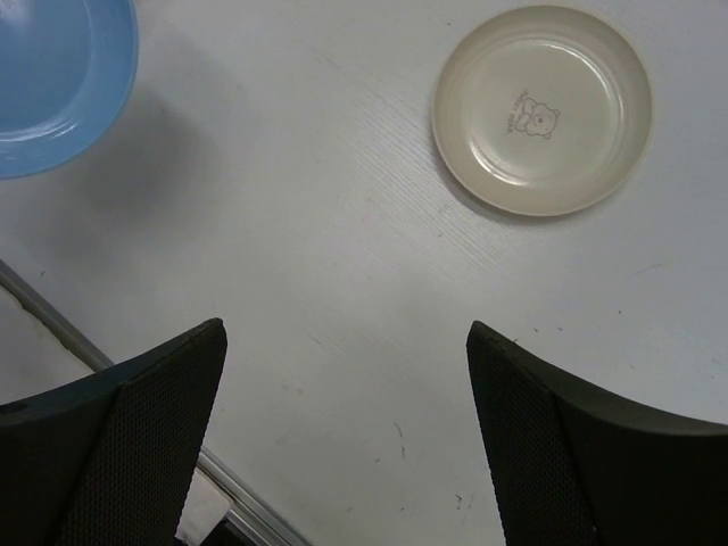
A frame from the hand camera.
Can you tell how far the blue plate near (x=69, y=51) is from the camera?
(A) 0.315 m
(B) 0.565 m
(A) 0.315 m
left or right of the gripper, the blue plate near (x=69, y=51)?
(A) right
(B) left
(B) left
